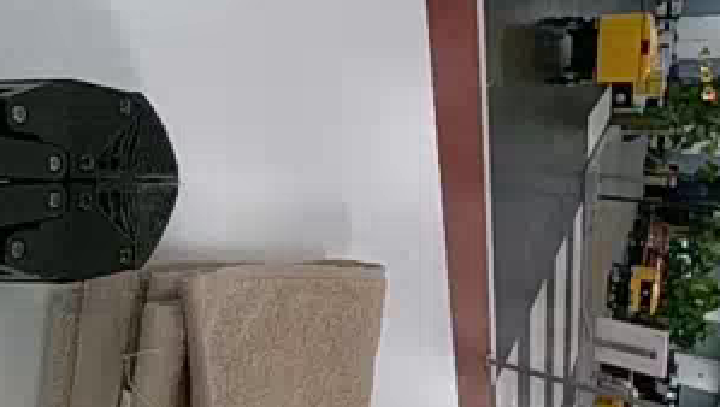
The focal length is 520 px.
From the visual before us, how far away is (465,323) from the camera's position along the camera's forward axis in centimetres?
331.6

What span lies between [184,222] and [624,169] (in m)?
9.342

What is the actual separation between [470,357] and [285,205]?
3.275 meters

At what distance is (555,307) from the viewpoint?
530.3 cm

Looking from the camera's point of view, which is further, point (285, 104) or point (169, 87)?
point (285, 104)

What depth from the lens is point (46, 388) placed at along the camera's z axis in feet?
0.703

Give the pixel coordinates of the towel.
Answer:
[287, 364]

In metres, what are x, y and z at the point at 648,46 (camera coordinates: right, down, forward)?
(2.333, -1.267, 4.170)

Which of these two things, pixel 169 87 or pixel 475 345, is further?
pixel 475 345

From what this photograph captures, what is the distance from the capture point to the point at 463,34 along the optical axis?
2.760 metres

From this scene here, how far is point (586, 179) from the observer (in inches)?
246.68

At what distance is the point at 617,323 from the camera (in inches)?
280.45

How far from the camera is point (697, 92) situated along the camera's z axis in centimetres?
805.7

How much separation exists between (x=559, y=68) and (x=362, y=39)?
15.742 feet

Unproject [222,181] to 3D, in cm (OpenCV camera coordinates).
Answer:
(-7.3, -1.2, 27.8)

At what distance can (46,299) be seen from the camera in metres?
0.212

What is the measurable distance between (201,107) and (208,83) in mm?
13

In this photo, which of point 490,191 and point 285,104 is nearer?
point 285,104
